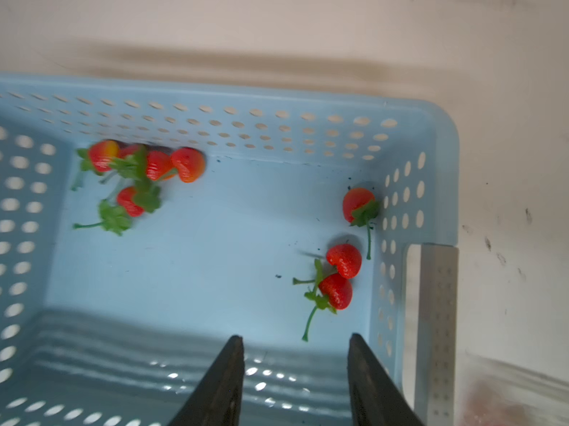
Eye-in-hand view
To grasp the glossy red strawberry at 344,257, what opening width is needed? 1.0 in
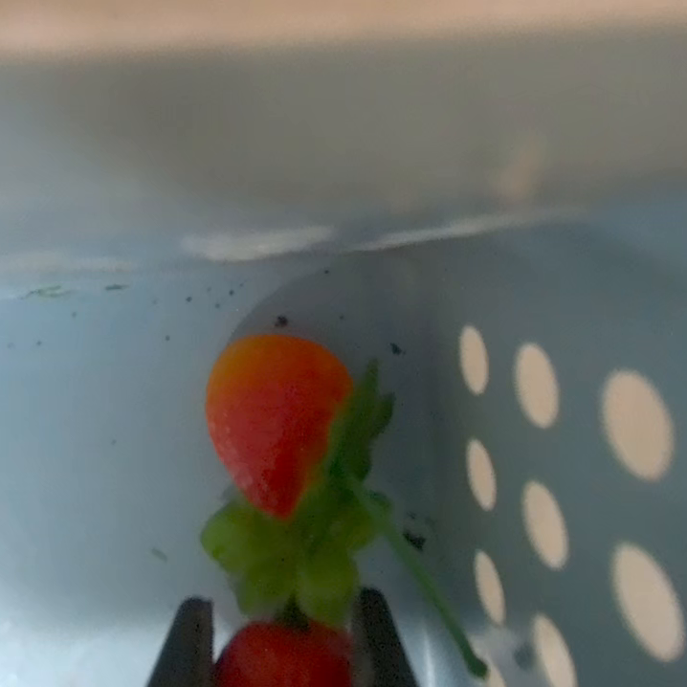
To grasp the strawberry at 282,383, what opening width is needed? 0.9 in
